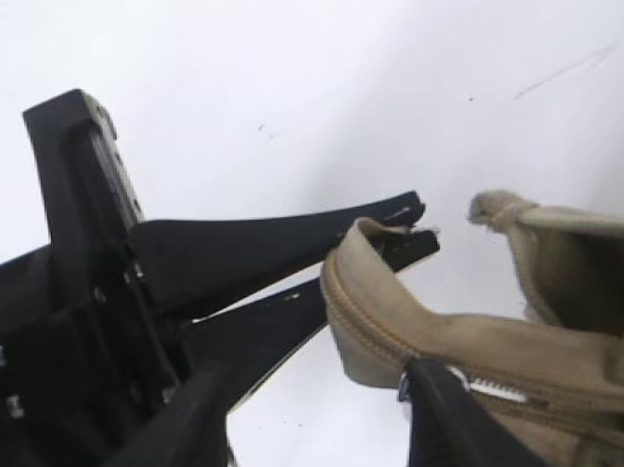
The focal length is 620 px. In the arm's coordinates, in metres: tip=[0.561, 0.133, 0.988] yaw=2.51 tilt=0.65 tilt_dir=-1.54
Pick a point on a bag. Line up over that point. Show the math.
Bag: pixel (576, 367)
Going straight down, the gripper lands at: (359, 398)
Offset right in the image ≈ 0.046 m
Offset up in the image ≈ 0.008 m
Image right, in the arm's axes = (cos(yaw), sin(yaw)) = (cos(2.51), sin(2.51)) = (-0.807, 0.590)
Image up, in the arm's axes = (-sin(yaw), cos(yaw)) = (-0.590, -0.807)
Move = offset right * image right + offset up * image up = 0.046 * (-0.807, 0.590) + 0.008 * (-0.590, -0.807) = (-0.042, 0.021) m
Target = tip + move = (0.561, 0.133) + (-0.042, 0.021) = (0.519, 0.154) m
Distance to move = sqrt((-0.042)^2 + 0.021^2) = 0.047 m
Already lined up (within 0.02 m)? 0.047 >= 0.02, so no
